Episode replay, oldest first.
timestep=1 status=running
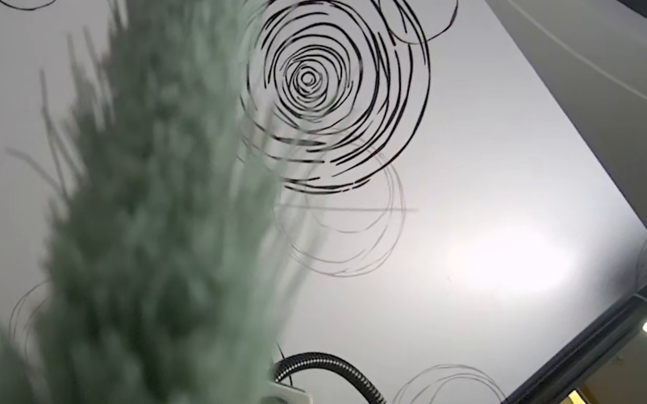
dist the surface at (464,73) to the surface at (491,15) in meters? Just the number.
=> 0.084
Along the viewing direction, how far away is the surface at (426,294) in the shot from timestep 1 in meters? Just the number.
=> 0.885
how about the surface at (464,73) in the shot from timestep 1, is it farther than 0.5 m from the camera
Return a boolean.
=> true
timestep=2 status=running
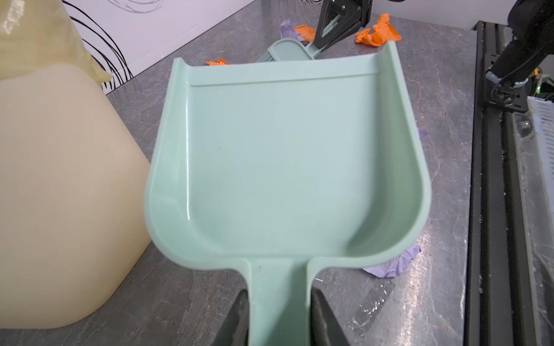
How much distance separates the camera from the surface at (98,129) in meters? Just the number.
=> 0.187
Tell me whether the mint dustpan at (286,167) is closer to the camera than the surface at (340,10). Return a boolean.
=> true
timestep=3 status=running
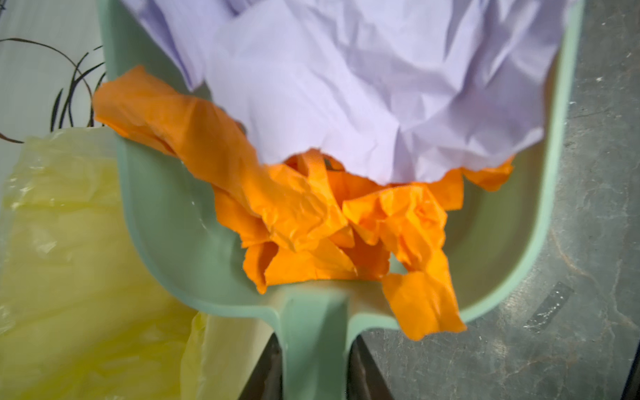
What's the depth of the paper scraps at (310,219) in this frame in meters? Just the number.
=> 0.072
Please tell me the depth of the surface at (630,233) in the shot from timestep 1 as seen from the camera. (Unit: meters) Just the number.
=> 0.984
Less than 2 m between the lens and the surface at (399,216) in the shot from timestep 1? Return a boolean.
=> true
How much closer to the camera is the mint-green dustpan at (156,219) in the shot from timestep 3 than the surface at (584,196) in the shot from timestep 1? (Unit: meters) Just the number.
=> 0.872
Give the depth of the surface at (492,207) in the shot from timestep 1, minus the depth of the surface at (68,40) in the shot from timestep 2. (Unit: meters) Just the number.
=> 0.759
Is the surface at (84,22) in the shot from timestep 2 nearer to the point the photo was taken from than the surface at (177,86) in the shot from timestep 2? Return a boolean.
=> false
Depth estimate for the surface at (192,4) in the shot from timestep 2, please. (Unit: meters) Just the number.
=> 0.634
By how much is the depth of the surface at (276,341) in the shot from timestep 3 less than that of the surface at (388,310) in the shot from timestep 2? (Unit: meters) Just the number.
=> 0.146
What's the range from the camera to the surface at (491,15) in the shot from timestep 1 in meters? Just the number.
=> 0.920
